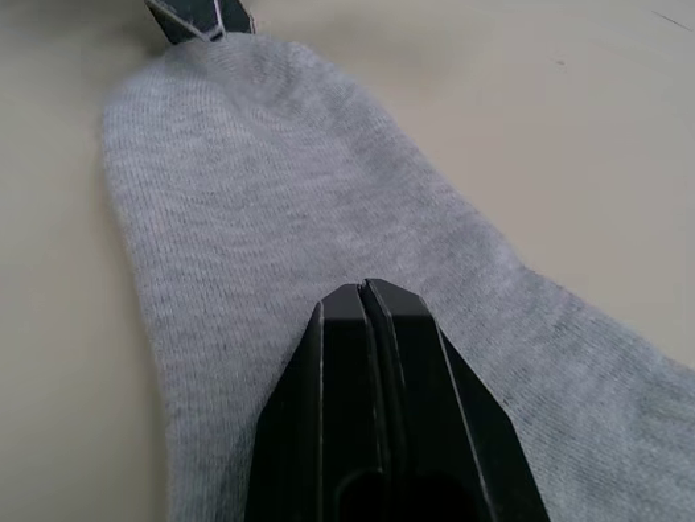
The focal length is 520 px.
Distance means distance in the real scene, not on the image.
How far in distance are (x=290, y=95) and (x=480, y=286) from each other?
0.08 metres

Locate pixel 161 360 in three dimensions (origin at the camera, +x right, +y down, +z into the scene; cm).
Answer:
(-3.1, 1.7, 8.6)

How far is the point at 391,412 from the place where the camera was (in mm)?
63

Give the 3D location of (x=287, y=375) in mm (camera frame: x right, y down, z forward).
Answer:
(-8, 15, 69)

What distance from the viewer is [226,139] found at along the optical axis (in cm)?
13.0

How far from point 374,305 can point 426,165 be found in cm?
6.2

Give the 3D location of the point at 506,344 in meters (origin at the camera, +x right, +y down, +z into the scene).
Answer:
(0.029, 0.015, 0.096)

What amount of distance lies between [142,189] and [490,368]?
0.08 m

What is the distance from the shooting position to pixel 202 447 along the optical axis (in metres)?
0.07

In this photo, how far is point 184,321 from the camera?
0.09 meters

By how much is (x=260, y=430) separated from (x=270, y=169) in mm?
76

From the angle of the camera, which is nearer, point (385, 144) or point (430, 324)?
point (430, 324)

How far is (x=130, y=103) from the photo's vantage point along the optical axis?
0.437ft

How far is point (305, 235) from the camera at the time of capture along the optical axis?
0.11 m

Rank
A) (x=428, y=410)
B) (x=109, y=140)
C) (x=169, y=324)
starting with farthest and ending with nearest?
(x=109, y=140) > (x=169, y=324) > (x=428, y=410)

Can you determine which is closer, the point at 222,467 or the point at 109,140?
the point at 222,467

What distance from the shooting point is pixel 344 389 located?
0.06m

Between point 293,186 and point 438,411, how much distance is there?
7.3cm

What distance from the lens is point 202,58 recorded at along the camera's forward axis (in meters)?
0.16

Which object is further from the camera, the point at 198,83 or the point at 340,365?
the point at 198,83

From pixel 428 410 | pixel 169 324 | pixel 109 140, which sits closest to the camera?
pixel 428 410

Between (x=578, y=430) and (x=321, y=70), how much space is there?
0.11m

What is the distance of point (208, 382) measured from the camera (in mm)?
83
